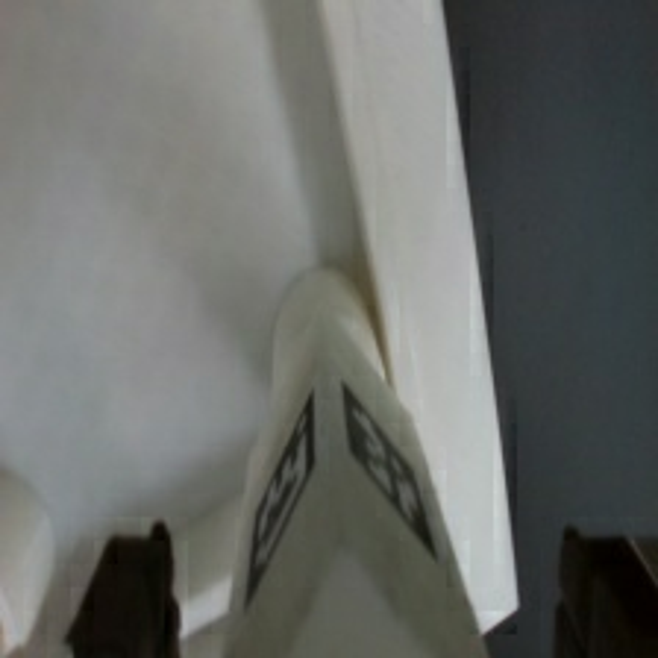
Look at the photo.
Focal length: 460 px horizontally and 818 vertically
### Can you tell how far the surface at (124, 83) is from the camera?
About 13.5 cm.

### between the surface at (374, 412) and the surface at (145, 348) which is further from camera
The surface at (145, 348).

### How far away does the surface at (342, 69) sit from the point where this was shot?
About 11.4 cm.

### The surface at (577, 207) is how far from the camera?
About 15.8 cm.

### Quick one: depth of the surface at (201, 274)?
About 14.9 cm.

### Looking at this photo, what's the depth of the surface at (474, 51)?
About 14.5 cm.

